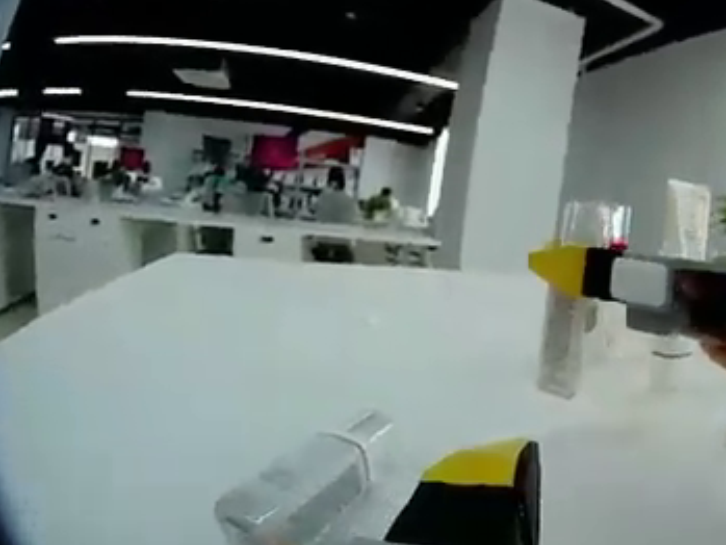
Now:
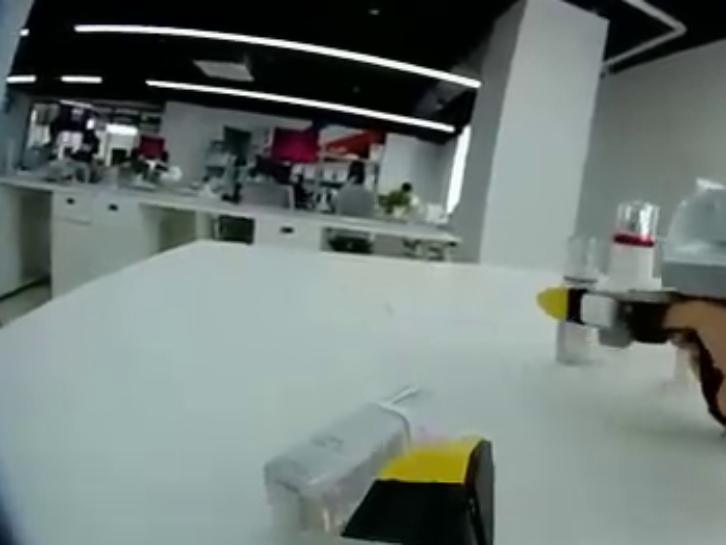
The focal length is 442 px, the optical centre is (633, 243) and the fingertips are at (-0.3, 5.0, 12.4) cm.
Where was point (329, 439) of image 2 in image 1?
[279, 474]
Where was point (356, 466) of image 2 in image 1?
[306, 503]
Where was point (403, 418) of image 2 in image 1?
[358, 447]
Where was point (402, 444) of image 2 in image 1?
[359, 474]
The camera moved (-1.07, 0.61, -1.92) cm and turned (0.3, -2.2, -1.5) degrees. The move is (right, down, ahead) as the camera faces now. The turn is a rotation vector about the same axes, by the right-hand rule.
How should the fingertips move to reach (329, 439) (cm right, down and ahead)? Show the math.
Same point in image 1: (279, 474)
Lens distortion: too large to triangulate
Estimated depth ≈ 13.6 cm
Right of the camera ≈ -12.4 cm
Down from the camera ≈ 8.1 cm
From the fingertips = (right, down, depth) - fingertips = (-12.4, 8.1, 13.6) - (-0.3, 5.0, 12.4) = (-12.1, 3.1, 1.2) cm
Between the fingers? no
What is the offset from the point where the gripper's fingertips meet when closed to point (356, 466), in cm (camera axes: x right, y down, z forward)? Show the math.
Same point in image 1: (306, 503)
Lens distortion: too large to triangulate
Estimated depth ≈ 13.2 cm
Right of the camera ≈ -10.9 cm
Down from the camera ≈ 8.8 cm
From the fingertips = (right, down, depth) - fingertips = (-10.9, 8.8, 13.2) - (-0.3, 5.0, 12.4) = (-10.6, 3.8, 0.8) cm
Between the fingers? no
